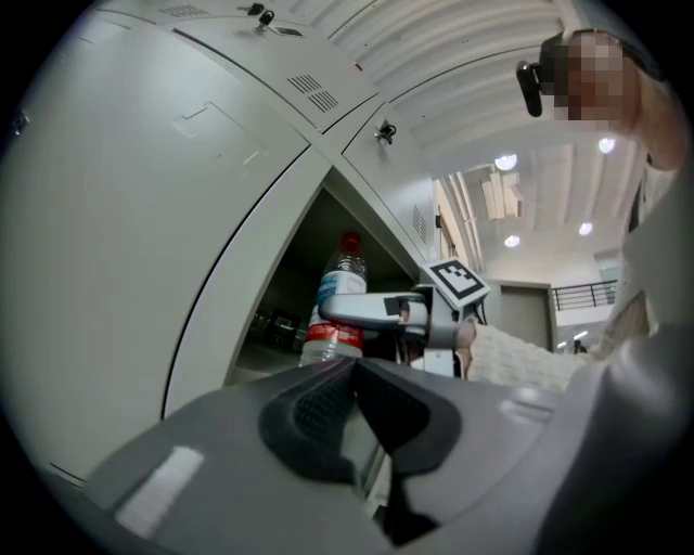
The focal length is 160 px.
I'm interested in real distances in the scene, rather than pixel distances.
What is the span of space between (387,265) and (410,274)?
2.58 inches

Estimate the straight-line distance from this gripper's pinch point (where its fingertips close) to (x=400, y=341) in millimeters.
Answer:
74

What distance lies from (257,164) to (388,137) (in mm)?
232

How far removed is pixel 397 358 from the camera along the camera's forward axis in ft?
0.519

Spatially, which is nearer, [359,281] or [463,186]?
[359,281]

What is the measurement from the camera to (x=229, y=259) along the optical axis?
0.276ft

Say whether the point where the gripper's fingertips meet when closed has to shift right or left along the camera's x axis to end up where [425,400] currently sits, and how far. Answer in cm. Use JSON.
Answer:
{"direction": "right", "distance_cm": 2.3}

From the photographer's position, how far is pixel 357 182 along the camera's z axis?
17.9 centimetres

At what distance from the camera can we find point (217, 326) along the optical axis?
0.076m

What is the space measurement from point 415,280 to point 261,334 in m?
0.384

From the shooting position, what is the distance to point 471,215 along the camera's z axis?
4.102 m

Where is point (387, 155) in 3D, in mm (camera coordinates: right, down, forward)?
(69, -222, 253)

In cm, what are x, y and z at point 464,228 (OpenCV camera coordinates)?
(366.0, -157.8, 446.8)

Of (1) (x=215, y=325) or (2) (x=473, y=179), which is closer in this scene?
(1) (x=215, y=325)

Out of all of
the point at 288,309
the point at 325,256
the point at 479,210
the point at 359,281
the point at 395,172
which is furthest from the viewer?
the point at 479,210

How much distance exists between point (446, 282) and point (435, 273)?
15 mm

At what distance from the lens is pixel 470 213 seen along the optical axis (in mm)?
4056

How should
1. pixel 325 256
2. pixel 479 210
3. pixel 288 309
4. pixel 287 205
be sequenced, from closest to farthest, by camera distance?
pixel 287 205
pixel 325 256
pixel 288 309
pixel 479 210

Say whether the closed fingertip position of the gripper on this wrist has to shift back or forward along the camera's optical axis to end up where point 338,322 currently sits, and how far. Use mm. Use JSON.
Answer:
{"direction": "forward", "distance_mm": 44}

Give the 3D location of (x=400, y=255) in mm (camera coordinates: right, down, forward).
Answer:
(83, -37, 258)

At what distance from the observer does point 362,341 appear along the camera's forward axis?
0.165 meters

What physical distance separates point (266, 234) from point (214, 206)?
38 millimetres

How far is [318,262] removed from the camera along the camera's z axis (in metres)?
0.425

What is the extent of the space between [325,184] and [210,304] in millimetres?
162

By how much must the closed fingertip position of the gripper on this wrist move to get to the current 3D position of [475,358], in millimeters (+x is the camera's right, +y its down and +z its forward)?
(118, 28, 20)

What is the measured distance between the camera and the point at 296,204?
120mm

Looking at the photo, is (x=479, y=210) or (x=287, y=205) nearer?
(x=287, y=205)
